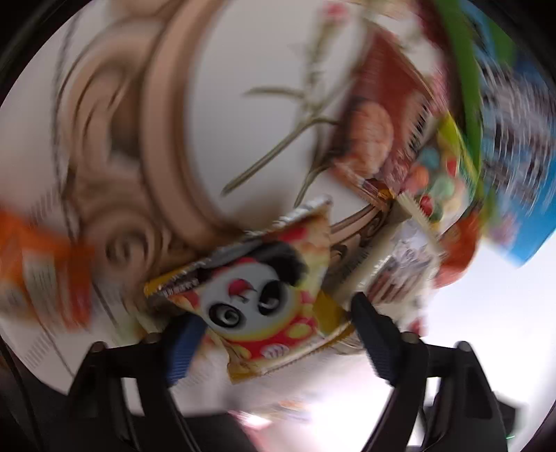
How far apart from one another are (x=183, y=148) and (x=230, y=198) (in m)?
0.029

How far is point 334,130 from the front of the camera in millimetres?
92

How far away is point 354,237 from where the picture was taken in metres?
0.121

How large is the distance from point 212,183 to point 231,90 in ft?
0.124

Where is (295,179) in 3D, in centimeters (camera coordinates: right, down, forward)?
(0.9, -2.6, 9.6)

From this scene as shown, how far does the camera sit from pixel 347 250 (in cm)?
12.3

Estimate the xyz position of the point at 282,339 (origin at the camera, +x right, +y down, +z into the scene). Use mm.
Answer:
(3, 47, 91)

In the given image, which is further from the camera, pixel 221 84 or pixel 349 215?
pixel 349 215

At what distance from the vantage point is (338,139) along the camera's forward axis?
9.4 centimetres

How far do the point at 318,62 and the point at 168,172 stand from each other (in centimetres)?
8.1

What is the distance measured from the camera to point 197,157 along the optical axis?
7.3 centimetres

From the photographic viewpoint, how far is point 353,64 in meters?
0.077

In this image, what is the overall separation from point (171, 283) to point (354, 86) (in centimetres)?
12.6

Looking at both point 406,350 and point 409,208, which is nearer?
point 406,350

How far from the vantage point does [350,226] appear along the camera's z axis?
0.118 metres

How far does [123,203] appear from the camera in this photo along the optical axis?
0.211 feet

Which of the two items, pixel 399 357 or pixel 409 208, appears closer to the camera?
pixel 399 357

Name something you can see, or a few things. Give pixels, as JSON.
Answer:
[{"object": "candy bag", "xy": [441, 174]}, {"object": "yellow-red panda snack bag", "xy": [254, 292]}, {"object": "brown bag", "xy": [379, 139]}]
